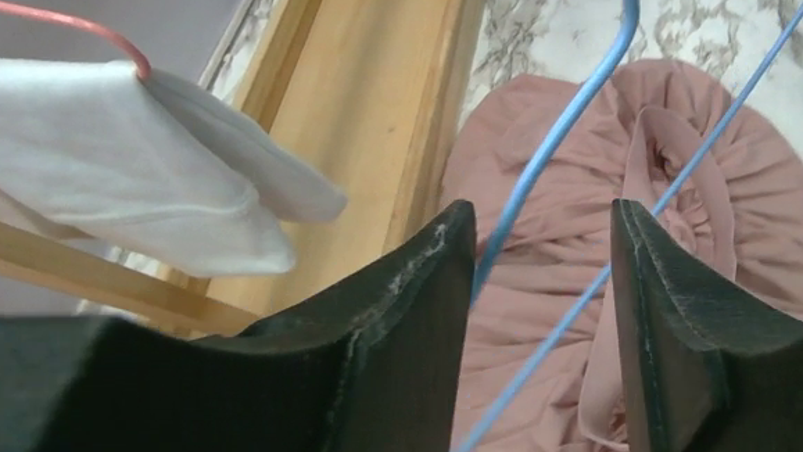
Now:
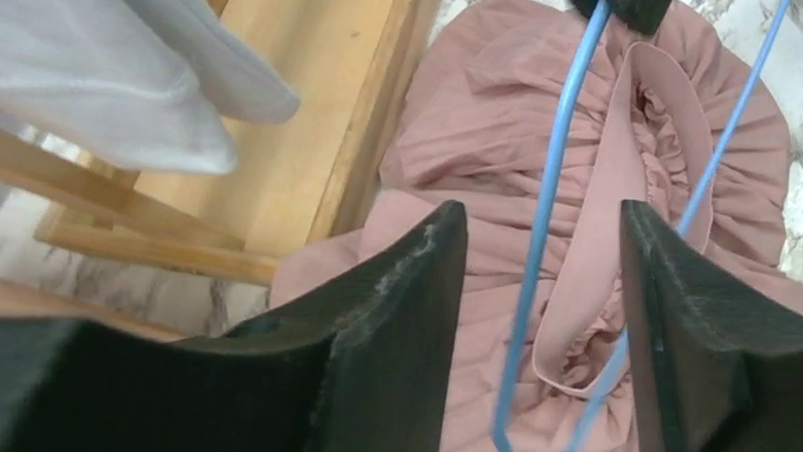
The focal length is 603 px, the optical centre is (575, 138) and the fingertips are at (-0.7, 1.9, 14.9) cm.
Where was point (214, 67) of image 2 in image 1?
[270, 180]
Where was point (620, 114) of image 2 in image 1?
[638, 174]
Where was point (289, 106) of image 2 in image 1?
[337, 204]
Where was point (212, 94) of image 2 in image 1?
[271, 204]
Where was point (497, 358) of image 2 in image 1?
[546, 421]
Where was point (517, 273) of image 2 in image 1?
[557, 337]
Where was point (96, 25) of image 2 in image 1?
[174, 160]
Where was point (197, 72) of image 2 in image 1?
[257, 187]
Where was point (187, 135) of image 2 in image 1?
[251, 242]
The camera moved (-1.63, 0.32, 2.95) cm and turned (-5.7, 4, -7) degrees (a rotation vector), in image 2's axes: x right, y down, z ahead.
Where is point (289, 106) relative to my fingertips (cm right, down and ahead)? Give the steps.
Same point in image 1: (337, 204)
Lens distortion: small
Without the rotation = (337, 204) rotated by (5.7, -4, 7) degrees = (285, 112)
Disparity in y = 112 - 106 = 6 px, too small to triangulate
Estimated depth ≈ 34.8 cm
Right of the camera ≈ -16.7 cm
Down from the camera ≈ -1.9 cm
From the fingertips = (right, down, depth) - fingertips = (-16.7, -1.9, 34.8) - (-0.7, 1.9, 14.9) = (-16.0, -3.8, 19.9) cm
Between the fingers? no
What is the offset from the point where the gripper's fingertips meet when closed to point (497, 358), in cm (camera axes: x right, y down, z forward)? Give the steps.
Same point in image 1: (546, 421)
Lens distortion: small
Without the rotation = (546, 421) rotated by (5.7, -4, 7) degrees = (476, 345)
Disparity in x = 476 - 497 = -21 px
Pixels from centre = 476 - 575 = -99 px
Depth = (focal length × move right - pixels from centre × move ahead) / disparity = (603 × (-1.63) - (-99) × 2.95) / (-21) = (-982.89 - (-292.05)) / (-21) = -690.84 / (-21) = 32.9 cm
Right of the camera = (x - centre x) × depth / focal length = (497 - 575) × 32.9 / 603 = -4.3 cm
Down from the camera = (y - centre y) × depth / focal length = (358 - 138) × 32.9 / 603 = 12.0 cm
From the fingertips = (right, down, depth) - fingertips = (-4.3, 12.0, 32.9) - (-0.7, 1.9, 14.9) = (-3.6, 10.1, 18.0) cm
Between the fingers? no
